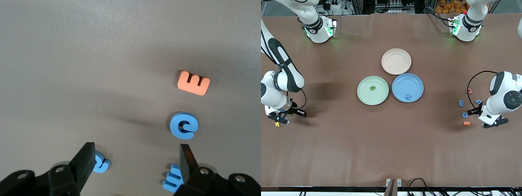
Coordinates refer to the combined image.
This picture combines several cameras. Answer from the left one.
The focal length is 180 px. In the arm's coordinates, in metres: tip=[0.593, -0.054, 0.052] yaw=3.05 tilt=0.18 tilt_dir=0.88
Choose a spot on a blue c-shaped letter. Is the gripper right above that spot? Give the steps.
Blue c-shaped letter: pixel (183, 125)
Where the gripper would land: (144, 126)
Error right in the picture ~ 0.047 m
Error up in the picture ~ 0.007 m
Picture right, in the arm's axes = (cos(yaw), sin(yaw)) = (cos(3.05), sin(3.05)) = (-0.996, 0.091)
Picture up, in the arm's axes = (-sin(yaw), cos(yaw)) = (-0.091, -0.996)
Move = error right * picture right + error up * picture up = 0.047 * (-0.996, 0.091) + 0.007 * (-0.091, -0.996) = (-0.047, -0.003) m
Goal = tip + move = (0.593, -0.054) + (-0.047, -0.003) = (0.546, -0.057) m
Length of the move = sqrt((-0.047)**2 + (-0.003)**2) = 0.047 m
Lined up (within 0.02 m)? 0.047 >= 0.02, so no
